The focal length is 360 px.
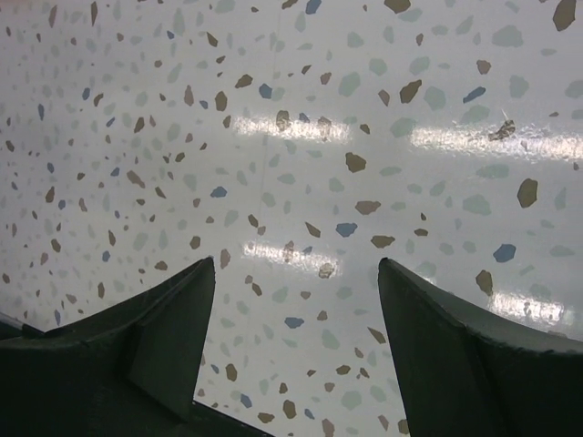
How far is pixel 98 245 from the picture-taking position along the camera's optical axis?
1.436 ft

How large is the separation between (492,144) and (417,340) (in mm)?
210

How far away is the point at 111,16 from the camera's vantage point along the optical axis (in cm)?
39.7

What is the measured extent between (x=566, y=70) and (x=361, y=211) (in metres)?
0.17

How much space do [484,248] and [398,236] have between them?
63 mm

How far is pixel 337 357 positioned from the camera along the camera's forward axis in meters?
0.32

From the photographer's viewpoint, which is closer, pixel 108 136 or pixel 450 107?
pixel 450 107

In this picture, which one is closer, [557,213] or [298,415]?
[557,213]

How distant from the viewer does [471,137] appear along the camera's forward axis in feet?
0.86

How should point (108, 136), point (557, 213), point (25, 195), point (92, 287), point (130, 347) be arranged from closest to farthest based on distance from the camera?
point (130, 347)
point (557, 213)
point (108, 136)
point (92, 287)
point (25, 195)

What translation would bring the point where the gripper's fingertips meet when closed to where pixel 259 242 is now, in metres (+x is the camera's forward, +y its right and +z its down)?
(0.195, -0.037, 0.000)

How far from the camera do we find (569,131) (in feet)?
0.78

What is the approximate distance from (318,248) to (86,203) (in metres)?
0.31

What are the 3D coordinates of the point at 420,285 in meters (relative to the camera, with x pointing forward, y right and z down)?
(0.111, 0.038, 0.019)

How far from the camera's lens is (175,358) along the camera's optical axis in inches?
3.98

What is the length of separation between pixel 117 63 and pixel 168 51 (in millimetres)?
75

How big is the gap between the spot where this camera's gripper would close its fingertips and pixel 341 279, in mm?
171

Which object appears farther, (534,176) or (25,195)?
(25,195)

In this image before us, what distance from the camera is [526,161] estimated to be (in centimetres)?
25.0

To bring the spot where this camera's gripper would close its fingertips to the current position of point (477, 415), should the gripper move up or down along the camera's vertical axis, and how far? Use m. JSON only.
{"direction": "down", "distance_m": 0.019}

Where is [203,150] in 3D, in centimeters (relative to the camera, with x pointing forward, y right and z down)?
(36.2, -9.6, -7.4)

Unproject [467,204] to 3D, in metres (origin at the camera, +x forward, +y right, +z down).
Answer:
(0.268, 0.127, -0.015)

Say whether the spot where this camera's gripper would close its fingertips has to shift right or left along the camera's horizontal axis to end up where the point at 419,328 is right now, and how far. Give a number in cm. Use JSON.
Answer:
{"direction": "right", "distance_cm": 3.5}

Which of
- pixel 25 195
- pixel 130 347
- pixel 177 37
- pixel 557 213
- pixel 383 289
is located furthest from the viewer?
pixel 25 195

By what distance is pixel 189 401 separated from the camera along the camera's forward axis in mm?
117

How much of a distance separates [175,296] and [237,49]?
0.983ft

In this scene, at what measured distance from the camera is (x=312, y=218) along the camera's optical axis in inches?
12.58
